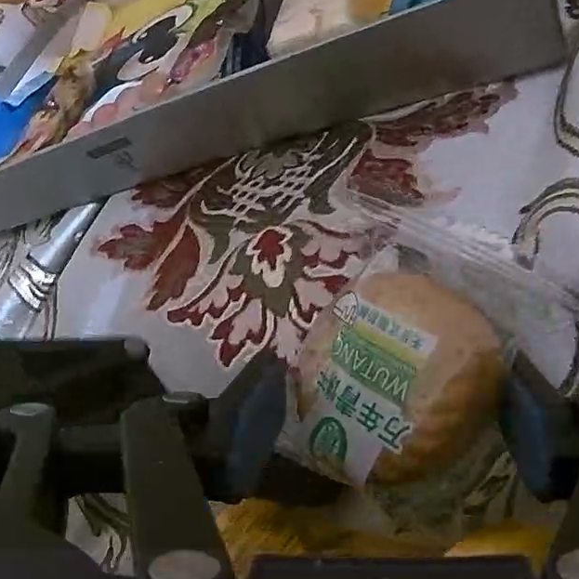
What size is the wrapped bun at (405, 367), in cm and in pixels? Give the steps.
Actual size ≈ 4.3 cm
Opposite edges: (354, 487), (441, 284)
Size in the image = √((441 - 354)² + (487 - 284)²) = 221 px
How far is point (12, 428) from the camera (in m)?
0.08
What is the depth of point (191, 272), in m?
0.23
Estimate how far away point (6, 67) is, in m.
0.42
